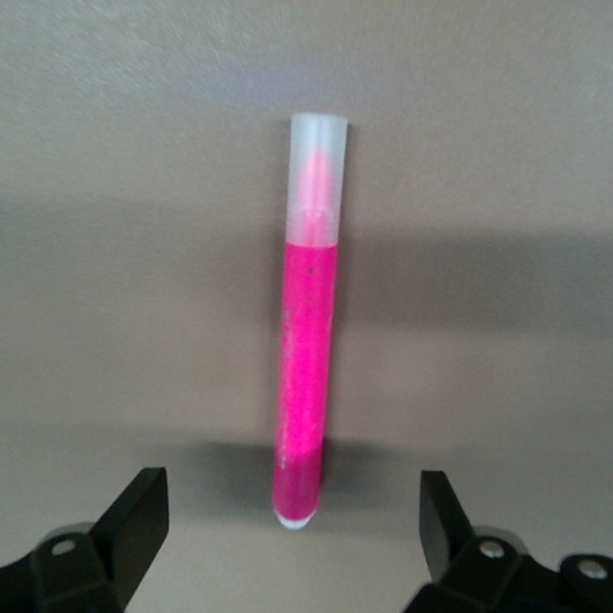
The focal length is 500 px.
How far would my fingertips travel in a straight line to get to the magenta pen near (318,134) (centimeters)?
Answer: 11.1 cm
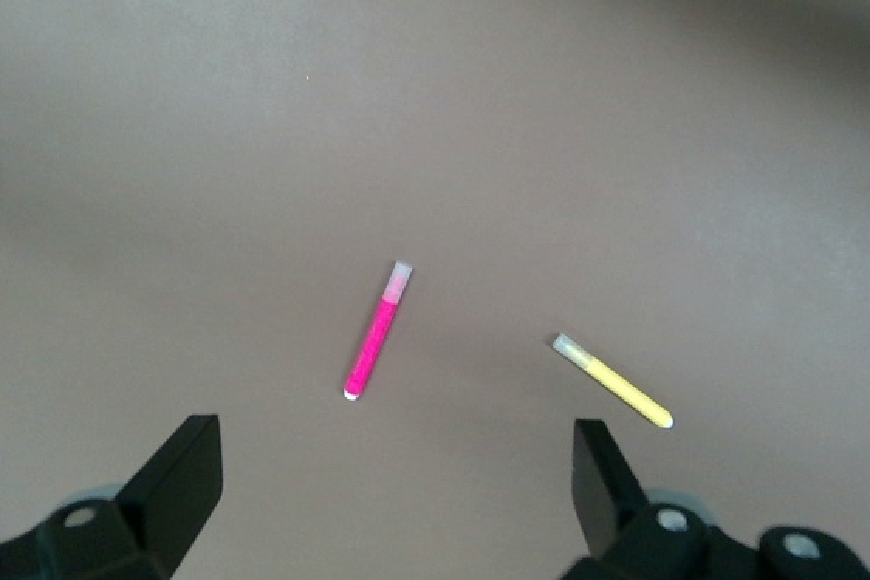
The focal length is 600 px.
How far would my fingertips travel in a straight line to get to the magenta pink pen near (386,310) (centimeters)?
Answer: 38.1 cm
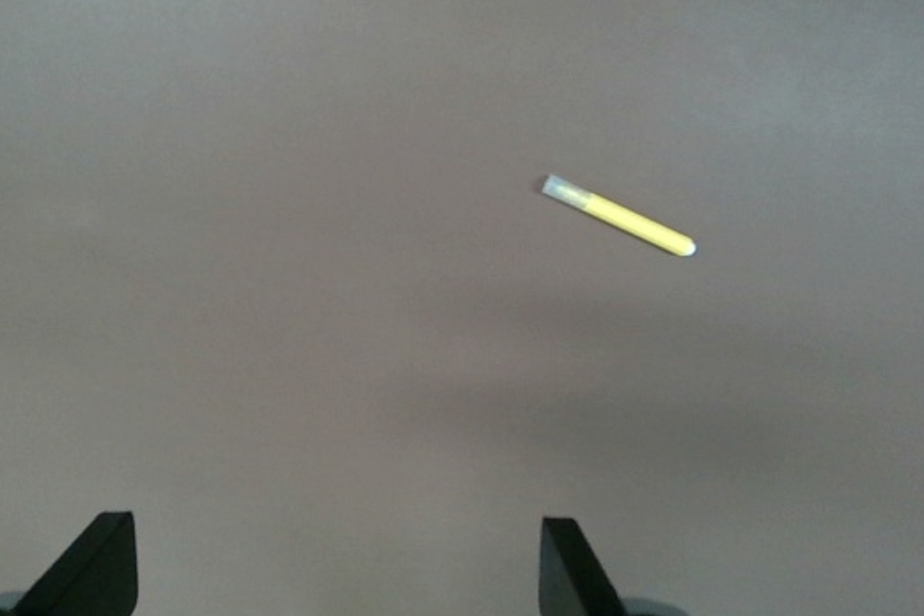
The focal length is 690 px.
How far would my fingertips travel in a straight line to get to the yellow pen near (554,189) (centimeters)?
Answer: 42.5 cm
